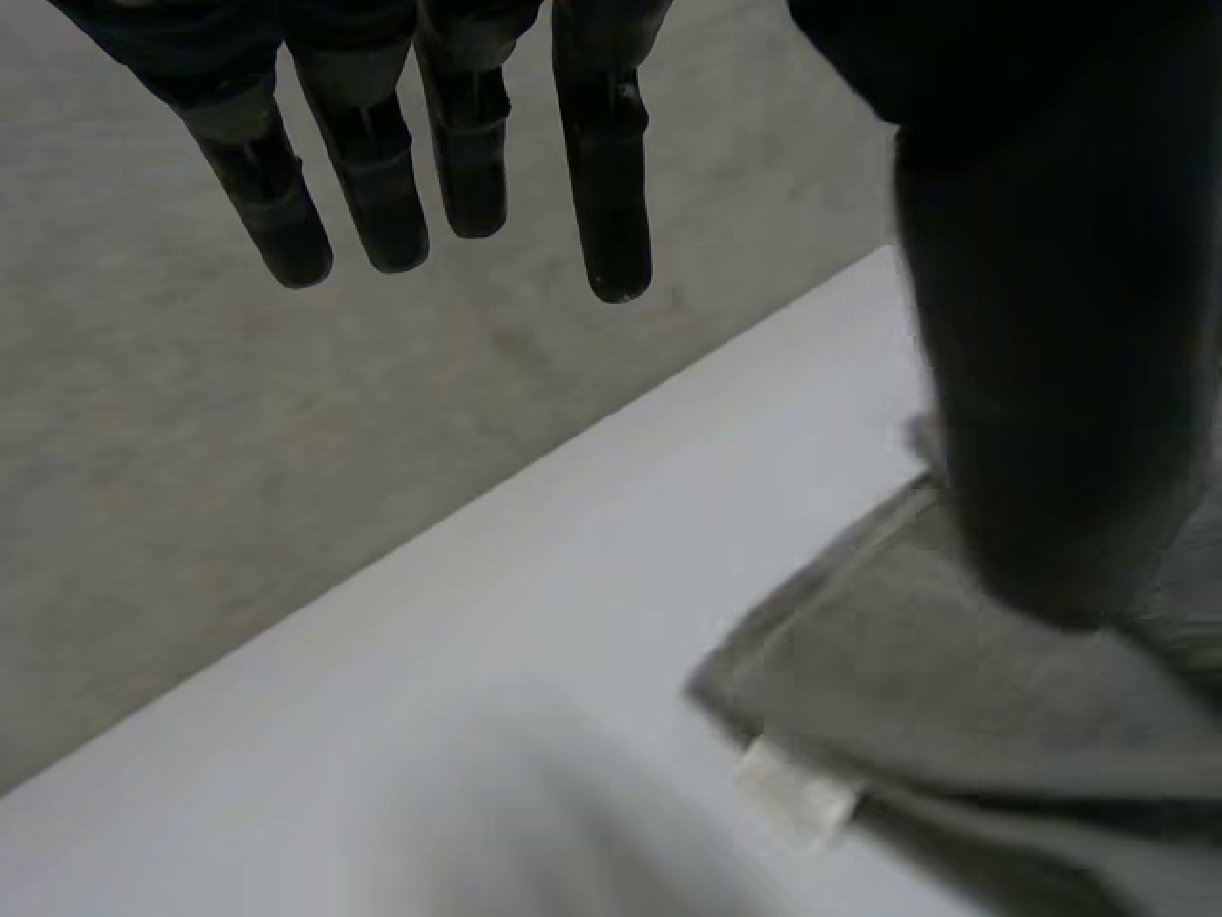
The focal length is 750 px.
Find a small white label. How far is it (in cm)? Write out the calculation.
Position in the image: (804, 797)
Edges: (777, 829), (808, 761)
Span in the image = √((808 - 777)² + (829 - 761)²) = 75 px
Real span ≈ 2.4 cm
Distance = focal length · real span / span in the image = 750 · 2.4 / 75 = 24.0 cm
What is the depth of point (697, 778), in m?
0.27
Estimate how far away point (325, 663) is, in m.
0.49
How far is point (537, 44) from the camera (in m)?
0.67
